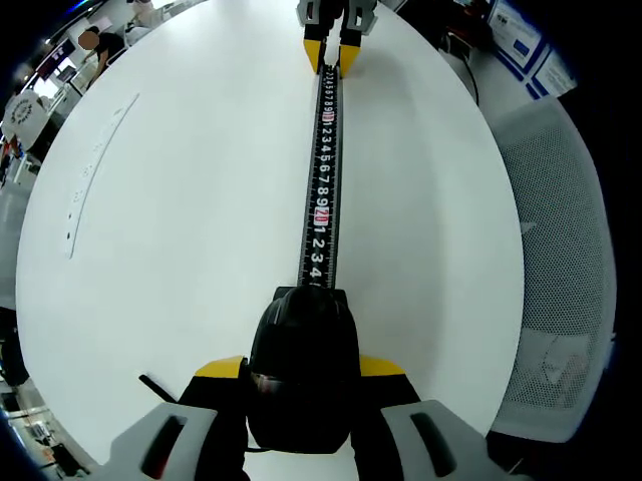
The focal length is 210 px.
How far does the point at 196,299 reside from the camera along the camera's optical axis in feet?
0.50

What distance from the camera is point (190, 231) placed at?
6.32 inches

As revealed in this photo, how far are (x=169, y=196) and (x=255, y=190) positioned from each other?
0.09 meters

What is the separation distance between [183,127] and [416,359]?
331 millimetres

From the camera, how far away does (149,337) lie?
146 mm

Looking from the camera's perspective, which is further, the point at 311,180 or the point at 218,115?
the point at 218,115

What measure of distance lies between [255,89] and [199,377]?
0.896ft

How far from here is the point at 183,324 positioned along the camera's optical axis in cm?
14.8

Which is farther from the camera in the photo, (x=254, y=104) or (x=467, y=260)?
(x=254, y=104)

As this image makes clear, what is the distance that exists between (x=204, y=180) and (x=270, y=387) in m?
0.17

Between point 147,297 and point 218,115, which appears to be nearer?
point 147,297

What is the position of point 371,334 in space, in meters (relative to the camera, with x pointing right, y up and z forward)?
(0.047, -0.060, 0.145)

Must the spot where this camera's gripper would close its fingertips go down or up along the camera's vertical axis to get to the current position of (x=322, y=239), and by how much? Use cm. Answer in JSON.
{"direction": "up", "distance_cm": 6.8}

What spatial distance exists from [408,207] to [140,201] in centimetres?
26.1

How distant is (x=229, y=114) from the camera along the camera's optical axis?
18.1 cm

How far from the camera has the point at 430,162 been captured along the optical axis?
167 mm

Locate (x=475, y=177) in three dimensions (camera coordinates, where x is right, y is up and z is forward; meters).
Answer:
(0.182, 0.083, 0.165)

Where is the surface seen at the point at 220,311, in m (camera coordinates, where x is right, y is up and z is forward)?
(-0.068, -0.044, 0.150)

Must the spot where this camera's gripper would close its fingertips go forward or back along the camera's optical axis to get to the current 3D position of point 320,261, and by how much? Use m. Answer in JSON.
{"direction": "forward", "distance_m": 0.026}

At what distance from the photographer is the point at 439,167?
0.546ft

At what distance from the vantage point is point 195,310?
0.492ft

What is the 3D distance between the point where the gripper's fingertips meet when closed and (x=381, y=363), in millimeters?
43

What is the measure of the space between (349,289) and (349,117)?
164 mm

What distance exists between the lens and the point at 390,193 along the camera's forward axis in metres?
0.16

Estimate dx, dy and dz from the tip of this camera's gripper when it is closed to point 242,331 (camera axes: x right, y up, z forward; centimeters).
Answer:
(-5.3, 0.0, 3.2)
